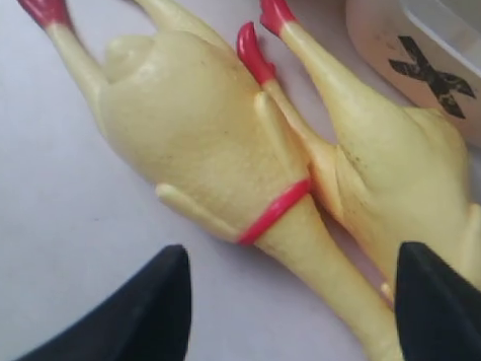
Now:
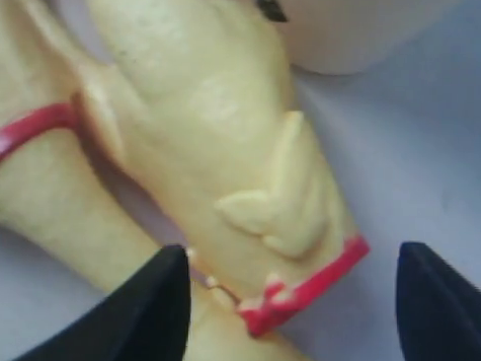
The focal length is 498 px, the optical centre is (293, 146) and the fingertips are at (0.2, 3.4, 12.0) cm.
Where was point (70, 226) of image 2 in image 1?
[313, 263]
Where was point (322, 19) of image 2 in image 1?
out of view
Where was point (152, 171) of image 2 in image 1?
[365, 231]
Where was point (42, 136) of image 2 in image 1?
[299, 202]
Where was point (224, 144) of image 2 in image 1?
[425, 229]
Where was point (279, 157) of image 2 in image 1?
[466, 244]
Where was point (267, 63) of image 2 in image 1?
[456, 170]
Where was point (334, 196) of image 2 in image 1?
out of view
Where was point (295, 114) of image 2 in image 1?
[476, 207]
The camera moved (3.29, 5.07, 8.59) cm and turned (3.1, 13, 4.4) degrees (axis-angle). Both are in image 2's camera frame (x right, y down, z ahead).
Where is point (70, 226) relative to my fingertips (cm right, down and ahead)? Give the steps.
Same point in image 1: (313, 263)
Lens distortion: small
Without the rotation = (313, 263) rotated by (-3.1, -13, -4.4) degrees = (209, 296)
Parallax in x = 209 − 70 = 139 px
Pixels from centre = 209 − 293 = -84 px
Depth = (focal length × move right − pixels from centre × move ahead) ÷ parallax = (498 × 3.29 − (-84) × 8.59) ÷ 139 = (1638.42 − (-721.56)) ÷ 139 = 2359.98 ÷ 139 = 17.0 cm
Right of the camera = (x − centre x) × depth ÷ focal length = (70 − 293) × 17.0 ÷ 498 = -7.6 cm
Down from the camera = (y − centre y) × depth ÷ focal length = (226 − 146) × 17.0 ÷ 498 = 2.7 cm
Offset = (right, down, depth) − fingertips = (-7.6, 2.7, 17.0) − (0.2, 3.4, 12.0) = (-7.8, -0.7, 5.0) cm
Would closing now pinch that exact spot? no
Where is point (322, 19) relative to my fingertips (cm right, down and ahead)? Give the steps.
Same point in image 1: out of view, so can't triangulate
Depth by eye ≈ 21.3 cm
Right of the camera = (x − centre x) × depth ÷ focal length = (322 − 293) × 21.3 ÷ 498 = 1.2 cm
Down from the camera = (y − centre y) × depth ÷ focal length = (19 − 146) × 21.3 ÷ 498 = -5.4 cm
Offset = (right, down, depth) − fingertips = (1.2, -5.4, 21.3) − (0.2, 3.4, 12.0) = (1.0, -8.8, 9.3) cm
Would closing now pinch that exact spot? no
